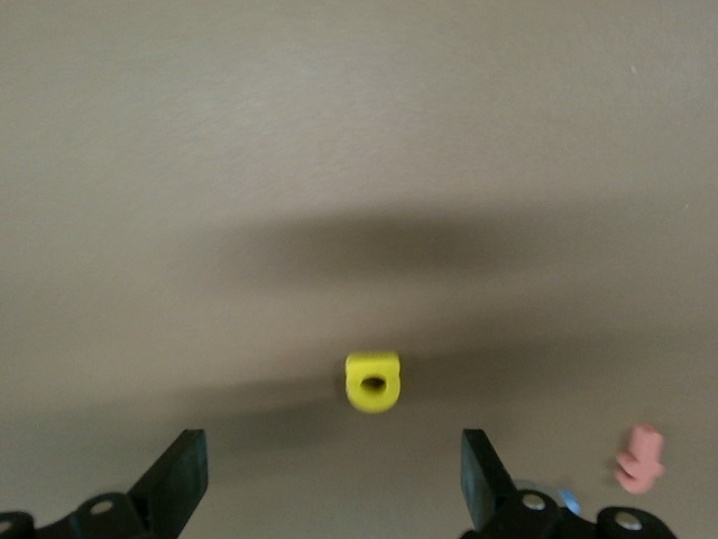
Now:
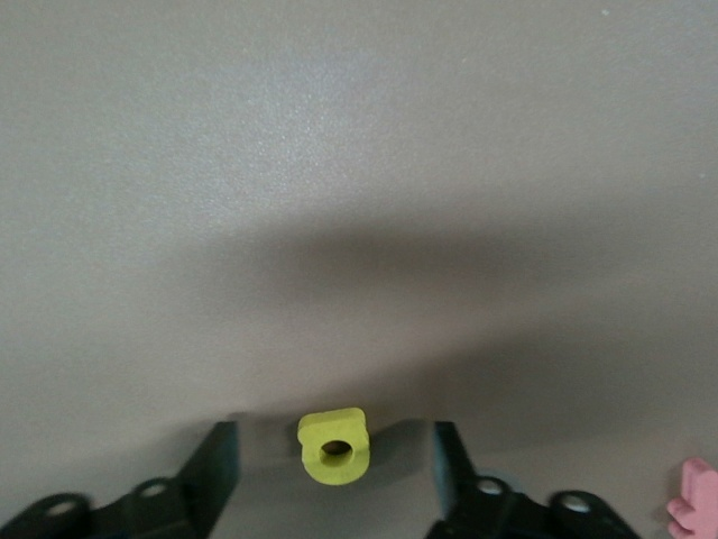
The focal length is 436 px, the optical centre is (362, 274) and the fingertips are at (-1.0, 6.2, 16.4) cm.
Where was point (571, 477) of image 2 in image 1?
[547, 429]
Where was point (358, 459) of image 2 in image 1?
[391, 392]
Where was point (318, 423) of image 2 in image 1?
[363, 361]
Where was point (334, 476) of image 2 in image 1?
[371, 405]
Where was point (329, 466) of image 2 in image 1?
[367, 396]
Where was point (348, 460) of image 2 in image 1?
[383, 392]
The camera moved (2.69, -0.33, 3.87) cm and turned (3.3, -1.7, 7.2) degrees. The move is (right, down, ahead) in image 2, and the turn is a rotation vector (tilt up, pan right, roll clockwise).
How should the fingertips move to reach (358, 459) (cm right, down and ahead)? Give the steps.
In image 1: (391, 392)
Lens distortion: small
With the camera's turn undone = (391, 392) rotated by (-3.3, 1.7, -7.2) degrees = (421, 414)
Disparity in x = 421 − 358 = 63 px
Pixels from centre = 421 − 362 = 59 px
Depth = (focal length × move right − pixels from centre × move ahead) / disparity = (436 × 2.69 − 59 × 3.87) / 63 = (1172.84 − 228.33) / 63 = 944.51 / 63 = 15.0 cm
Right of the camera = (x − centre x) × depth / focal length = (358 − 362) × 15.0 / 436 = -0.1 cm
Down from the camera = (y − centre y) × depth / focal length = (459 − 274) × 15.0 / 436 = 6.4 cm
Offset = (right, down, depth) − fingertips = (-0.1, 6.4, 15.0) − (-1.0, 6.2, 16.4) = (0.9, 0.2, -1.4) cm
Between the fingers? yes
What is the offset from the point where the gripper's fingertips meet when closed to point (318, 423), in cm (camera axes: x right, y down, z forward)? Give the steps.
In image 1: (363, 361)
Lens distortion: small
With the camera's turn undone = (363, 361) rotated by (-3.3, 1.7, -7.2) degrees = (389, 386)
Disparity in x = 389 − 318 = 71 px
Pixels from centre = 389 − 362 = 27 px
Depth = (focal length × move right − pixels from centre × move ahead) / disparity = (436 × 2.69 − 27 × 3.87) / 71 = (1172.84 − 104.49) / 71 = 1068.35 / 71 = 15.0 cm
Right of the camera = (x − centre x) × depth / focal length = (318 − 362) × 15.0 / 436 = -1.5 cm
Down from the camera = (y − centre y) × depth / focal length = (423 − 274) × 15.0 / 436 = 5.1 cm
Offset = (right, down, depth) − fingertips = (-1.5, 5.1, 15.0) − (-1.0, 6.2, 16.4) = (-0.5, -1.1, -1.4) cm
Between the fingers? maybe
